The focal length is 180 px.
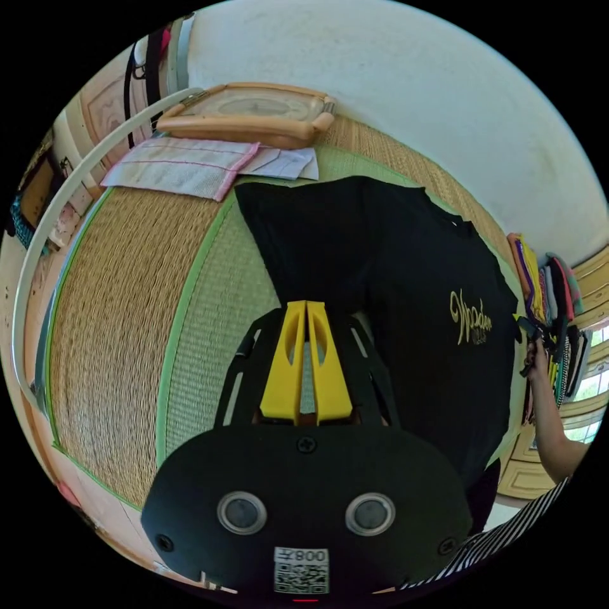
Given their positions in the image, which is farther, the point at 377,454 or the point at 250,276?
the point at 250,276

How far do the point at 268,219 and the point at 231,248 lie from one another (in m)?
0.071

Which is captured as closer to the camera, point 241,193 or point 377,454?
point 377,454

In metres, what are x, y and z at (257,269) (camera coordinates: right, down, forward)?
(-0.063, -0.053, 0.217)

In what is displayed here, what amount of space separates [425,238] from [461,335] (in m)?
0.210

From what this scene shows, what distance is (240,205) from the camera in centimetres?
22.7

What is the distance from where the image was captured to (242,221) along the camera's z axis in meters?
0.227

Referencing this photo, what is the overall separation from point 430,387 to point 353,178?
408 mm

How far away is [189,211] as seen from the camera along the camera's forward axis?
21.3 cm

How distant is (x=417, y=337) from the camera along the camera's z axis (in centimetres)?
24.7

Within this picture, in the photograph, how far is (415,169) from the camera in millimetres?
395

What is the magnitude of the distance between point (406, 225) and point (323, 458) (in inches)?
14.86

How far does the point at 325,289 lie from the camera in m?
0.237

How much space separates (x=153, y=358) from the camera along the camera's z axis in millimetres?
164

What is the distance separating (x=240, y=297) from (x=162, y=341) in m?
0.115

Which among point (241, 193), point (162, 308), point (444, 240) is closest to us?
point (162, 308)

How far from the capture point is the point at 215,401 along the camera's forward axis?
0.557 feet

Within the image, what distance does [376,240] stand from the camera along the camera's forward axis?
271 mm

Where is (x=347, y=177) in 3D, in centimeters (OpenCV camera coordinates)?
(8.0, -26.5, 29.2)

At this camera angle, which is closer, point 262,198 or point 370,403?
point 370,403

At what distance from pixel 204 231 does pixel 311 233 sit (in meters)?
0.156

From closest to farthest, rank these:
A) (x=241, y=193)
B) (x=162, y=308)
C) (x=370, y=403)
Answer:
(x=370, y=403) → (x=162, y=308) → (x=241, y=193)

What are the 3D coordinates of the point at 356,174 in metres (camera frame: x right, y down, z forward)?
(0.105, -0.294, 0.310)
